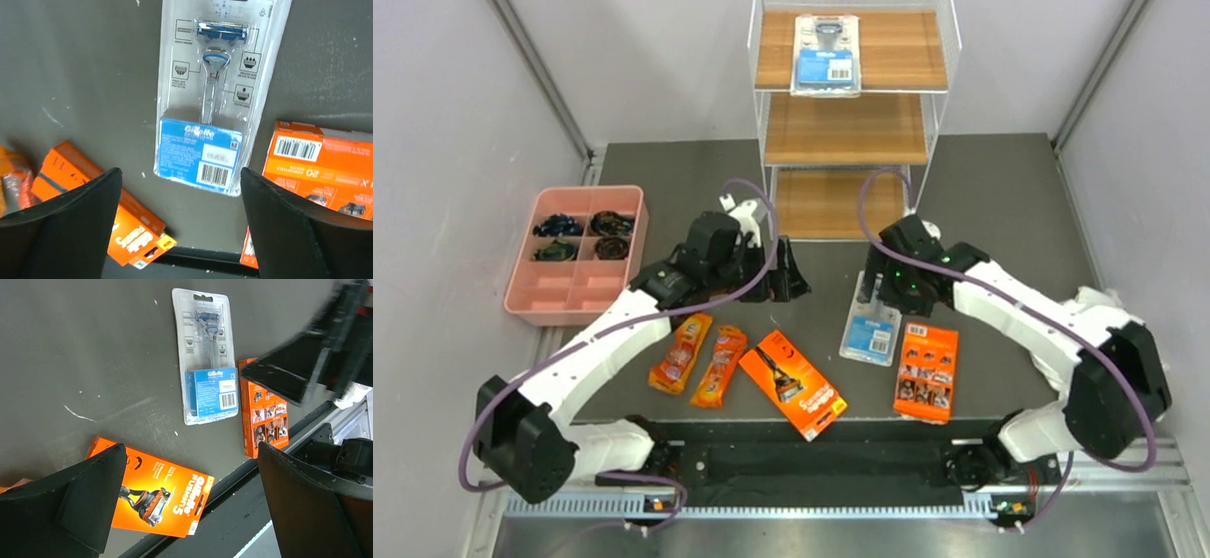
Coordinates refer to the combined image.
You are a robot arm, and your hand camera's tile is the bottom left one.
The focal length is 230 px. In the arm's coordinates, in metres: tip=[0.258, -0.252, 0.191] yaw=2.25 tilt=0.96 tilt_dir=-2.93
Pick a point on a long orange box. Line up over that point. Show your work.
Long orange box: pixel (157, 494)
Spot straight below the gripper: (120, 427)
Error right in the picture ≈ 0.045 m
Error up in the picture ≈ -0.093 m
Picture right, in the arm's axes = (cos(yaw), sin(yaw)) = (cos(2.25), sin(2.25)) = (-0.628, 0.778)
Picture up, in the arm's axes = (-sin(yaw), cos(yaw)) = (-0.778, -0.628)
Move = error right · picture right + error up · picture up = 0.045 · (-0.628, 0.778) + (-0.093) · (-0.778, -0.628) = (0.044, 0.093) m
New position = tip + move = (0.258, -0.252) + (0.044, 0.093) = (0.302, -0.159) m
Length of the move = √(0.044² + 0.093²) = 0.103 m
Lined up before moving (within 0.02 m)? 0.103 ≥ 0.02, so no
